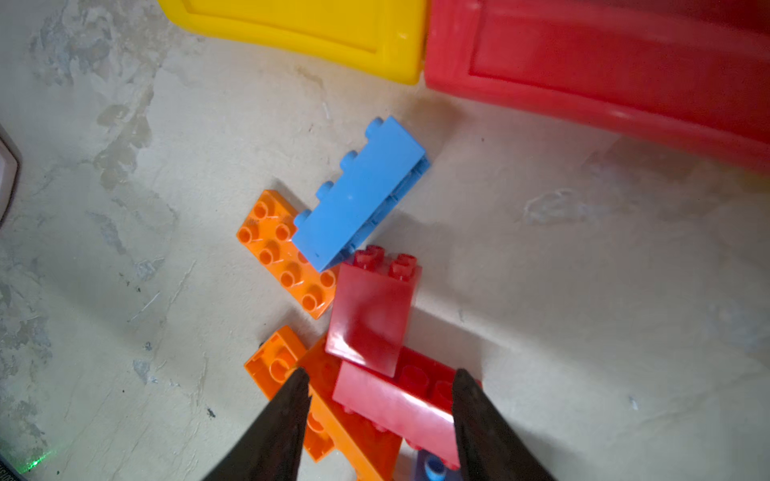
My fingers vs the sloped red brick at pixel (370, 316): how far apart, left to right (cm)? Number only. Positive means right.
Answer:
-0.3
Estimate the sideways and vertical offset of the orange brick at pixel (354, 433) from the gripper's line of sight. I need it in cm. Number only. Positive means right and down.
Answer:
(-1.1, 4.4)
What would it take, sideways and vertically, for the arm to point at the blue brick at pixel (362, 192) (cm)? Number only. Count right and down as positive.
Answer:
(-0.6, -5.4)
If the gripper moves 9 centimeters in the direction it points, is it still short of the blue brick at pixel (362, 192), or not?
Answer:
no
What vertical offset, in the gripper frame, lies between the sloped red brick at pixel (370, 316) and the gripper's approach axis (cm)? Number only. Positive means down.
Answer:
-0.7
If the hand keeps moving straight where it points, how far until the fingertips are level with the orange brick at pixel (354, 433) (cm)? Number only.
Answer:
1.2
